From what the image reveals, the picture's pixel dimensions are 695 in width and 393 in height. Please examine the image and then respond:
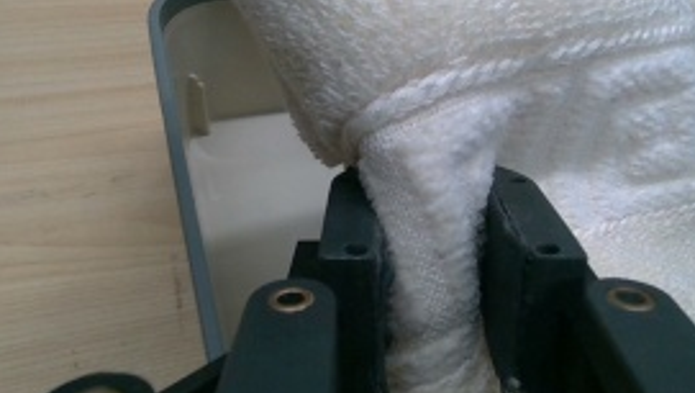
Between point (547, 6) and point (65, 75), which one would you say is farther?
point (65, 75)

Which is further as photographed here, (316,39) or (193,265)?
(193,265)

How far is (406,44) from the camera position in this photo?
86mm

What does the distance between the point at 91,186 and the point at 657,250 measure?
0.862ft

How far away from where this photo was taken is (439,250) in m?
0.089

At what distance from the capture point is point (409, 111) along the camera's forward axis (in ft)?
0.287

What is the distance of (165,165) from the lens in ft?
0.997

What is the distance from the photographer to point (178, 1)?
255 millimetres

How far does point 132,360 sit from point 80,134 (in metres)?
0.138

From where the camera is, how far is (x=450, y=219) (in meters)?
0.089

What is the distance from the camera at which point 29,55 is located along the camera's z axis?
34.3cm

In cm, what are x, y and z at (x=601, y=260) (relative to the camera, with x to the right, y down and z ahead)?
(5.1, 1.3, 11.0)

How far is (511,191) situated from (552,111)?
2.2 centimetres

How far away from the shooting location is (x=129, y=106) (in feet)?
1.075

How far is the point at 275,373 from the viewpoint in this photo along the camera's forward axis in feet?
0.190

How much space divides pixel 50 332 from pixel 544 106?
224mm

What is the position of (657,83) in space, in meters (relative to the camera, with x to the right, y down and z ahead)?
(0.061, -0.022, 0.105)

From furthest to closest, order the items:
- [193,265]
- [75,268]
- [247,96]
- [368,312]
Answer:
[247,96]
[75,268]
[193,265]
[368,312]

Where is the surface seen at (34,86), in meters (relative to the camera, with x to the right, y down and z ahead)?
(-0.182, -0.064, 0.327)

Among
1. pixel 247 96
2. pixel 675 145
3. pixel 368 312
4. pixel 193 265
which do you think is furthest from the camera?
pixel 247 96

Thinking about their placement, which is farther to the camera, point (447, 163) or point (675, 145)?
point (675, 145)

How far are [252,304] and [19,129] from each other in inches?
11.52
